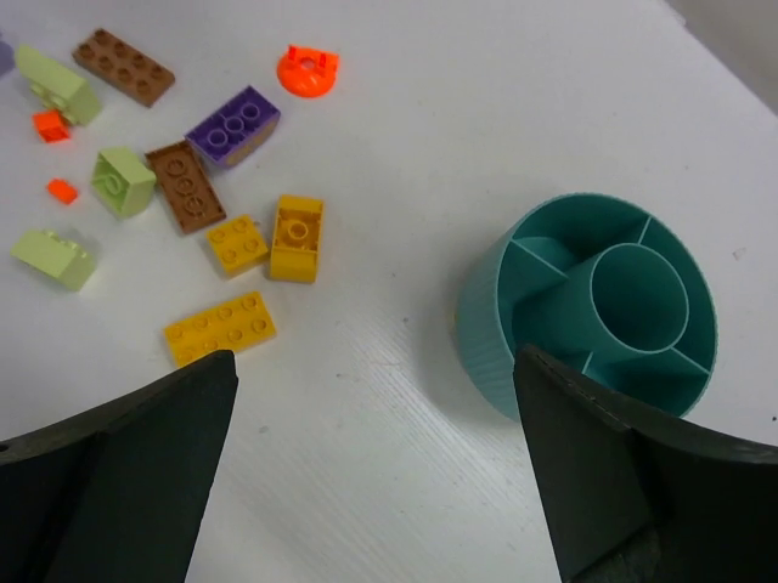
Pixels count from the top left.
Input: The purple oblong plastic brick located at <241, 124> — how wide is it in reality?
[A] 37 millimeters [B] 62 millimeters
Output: [A] 37 millimeters
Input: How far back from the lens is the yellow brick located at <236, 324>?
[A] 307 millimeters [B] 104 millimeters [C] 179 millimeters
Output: [A] 307 millimeters
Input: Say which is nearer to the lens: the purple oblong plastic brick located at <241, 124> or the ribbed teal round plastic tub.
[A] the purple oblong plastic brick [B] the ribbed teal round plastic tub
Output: [B] the ribbed teal round plastic tub
